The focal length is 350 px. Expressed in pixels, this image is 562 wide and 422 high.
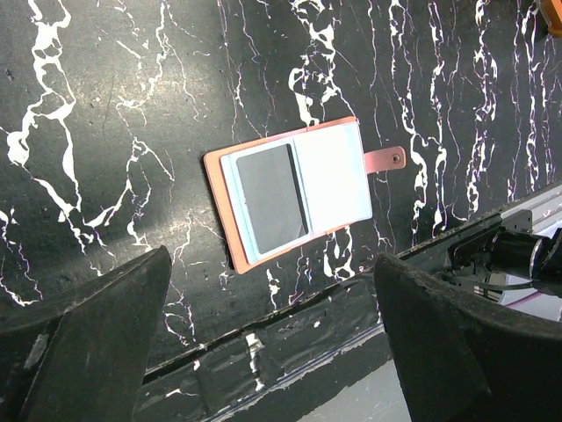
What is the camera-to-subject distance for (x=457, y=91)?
1.372 ft

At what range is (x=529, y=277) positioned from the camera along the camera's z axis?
43.8 centimetres

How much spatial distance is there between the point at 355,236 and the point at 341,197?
2.39 inches

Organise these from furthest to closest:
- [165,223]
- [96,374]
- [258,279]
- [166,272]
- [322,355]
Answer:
[322,355]
[258,279]
[165,223]
[166,272]
[96,374]

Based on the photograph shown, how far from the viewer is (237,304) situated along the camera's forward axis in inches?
12.04

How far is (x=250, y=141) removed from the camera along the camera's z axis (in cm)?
28.8

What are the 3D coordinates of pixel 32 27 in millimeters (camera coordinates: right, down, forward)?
(-149, -114, 208)

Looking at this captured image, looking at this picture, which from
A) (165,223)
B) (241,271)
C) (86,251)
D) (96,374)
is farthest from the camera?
(241,271)

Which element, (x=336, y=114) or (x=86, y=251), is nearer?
(x=86, y=251)

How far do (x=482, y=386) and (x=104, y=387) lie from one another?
9.4cm

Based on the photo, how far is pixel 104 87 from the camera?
9.14 inches

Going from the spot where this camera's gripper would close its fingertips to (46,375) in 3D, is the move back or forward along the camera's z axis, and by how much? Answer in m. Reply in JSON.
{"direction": "back", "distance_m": 0.079}

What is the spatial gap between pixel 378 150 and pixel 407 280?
259mm

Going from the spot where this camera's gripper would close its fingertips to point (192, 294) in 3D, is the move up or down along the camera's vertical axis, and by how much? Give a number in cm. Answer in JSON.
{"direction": "down", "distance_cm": 4.8}

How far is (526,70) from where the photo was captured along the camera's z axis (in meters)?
0.488

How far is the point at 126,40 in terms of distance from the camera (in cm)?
23.4

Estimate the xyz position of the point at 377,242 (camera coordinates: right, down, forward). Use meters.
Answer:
(0.114, 0.032, 0.383)

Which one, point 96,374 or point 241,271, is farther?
point 241,271

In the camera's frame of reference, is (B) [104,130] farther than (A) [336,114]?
No

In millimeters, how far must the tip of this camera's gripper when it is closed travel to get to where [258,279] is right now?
169

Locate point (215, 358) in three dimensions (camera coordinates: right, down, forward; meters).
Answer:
(-0.052, 0.128, 0.304)

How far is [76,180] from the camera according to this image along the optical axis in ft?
0.759

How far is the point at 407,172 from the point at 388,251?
9.2cm

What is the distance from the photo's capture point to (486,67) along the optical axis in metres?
0.439

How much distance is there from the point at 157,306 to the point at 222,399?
223mm

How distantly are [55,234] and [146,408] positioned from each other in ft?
0.524

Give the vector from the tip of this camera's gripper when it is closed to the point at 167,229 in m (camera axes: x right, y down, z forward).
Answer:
(-0.081, -0.007, 0.117)
